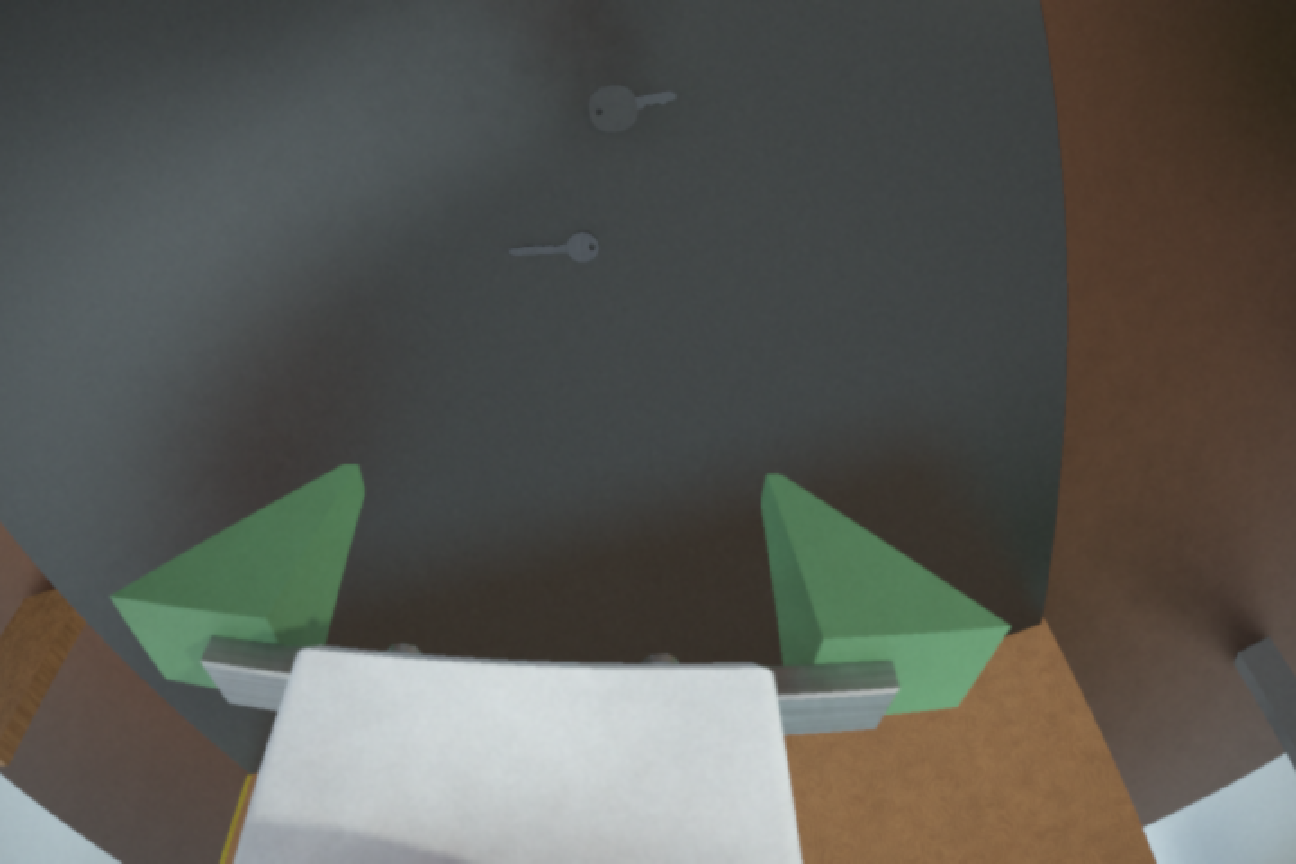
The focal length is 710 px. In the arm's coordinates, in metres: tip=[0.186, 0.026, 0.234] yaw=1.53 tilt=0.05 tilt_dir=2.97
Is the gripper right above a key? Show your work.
Key: pixel (621, 107)
Going straight down, the gripper lands at: (596, 164)
Offset right in the image ≈ 0.014 m
Offset up in the image ≈ 0.034 m
Image right, in the arm's axes = (cos(yaw), sin(yaw)) = (cos(1.53), sin(1.53)) = (0.041, 0.999)
Image up, in the arm's axes = (-sin(yaw), cos(yaw)) = (-0.999, 0.041)
Move = offset right · image right + offset up · image up = 0.014 · (0.041, 0.999) + 0.034 · (-0.999, 0.041) = (-0.033, 0.015) m
New position = tip + move = (0.186, 0.026) + (-0.033, 0.015) = (0.153, 0.041) m
Distance to move = √((-0.033)² + 0.015²) = 0.036 m
Lined up (within 0.02 m)? 0.036 ≥ 0.02, so no
